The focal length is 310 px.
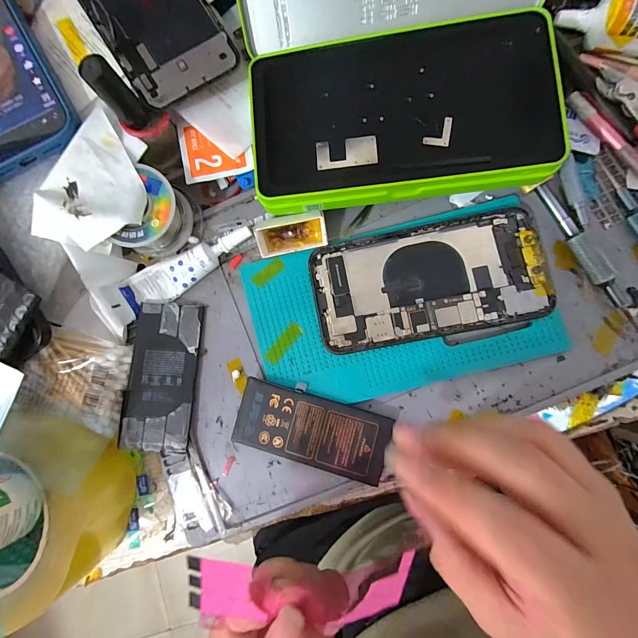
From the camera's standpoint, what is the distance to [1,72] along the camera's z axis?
19.5 cm

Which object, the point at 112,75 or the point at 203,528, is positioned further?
the point at 203,528

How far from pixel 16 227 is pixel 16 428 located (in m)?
0.13

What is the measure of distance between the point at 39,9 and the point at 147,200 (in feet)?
0.50

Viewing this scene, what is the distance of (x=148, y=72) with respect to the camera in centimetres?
20.3

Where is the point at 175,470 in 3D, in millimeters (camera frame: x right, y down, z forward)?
(-101, 106, 214)

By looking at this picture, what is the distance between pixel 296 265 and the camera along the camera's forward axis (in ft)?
0.71

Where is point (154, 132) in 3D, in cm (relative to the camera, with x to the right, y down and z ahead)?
(-11.1, -12.6, 20.6)

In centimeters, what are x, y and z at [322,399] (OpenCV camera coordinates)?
(0.2, 5.4, 20.4)

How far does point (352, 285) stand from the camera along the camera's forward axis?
209mm

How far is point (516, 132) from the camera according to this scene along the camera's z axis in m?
0.19

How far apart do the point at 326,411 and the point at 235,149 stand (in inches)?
7.57

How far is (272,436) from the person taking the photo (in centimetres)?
20.3

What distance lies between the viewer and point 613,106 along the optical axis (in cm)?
20.2

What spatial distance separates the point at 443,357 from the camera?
0.20 m

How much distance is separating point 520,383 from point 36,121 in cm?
35.4

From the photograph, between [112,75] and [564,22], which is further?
[564,22]

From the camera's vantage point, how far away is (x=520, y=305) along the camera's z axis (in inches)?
7.69

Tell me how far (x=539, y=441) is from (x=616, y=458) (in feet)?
2.51

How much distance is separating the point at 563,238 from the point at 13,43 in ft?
1.24
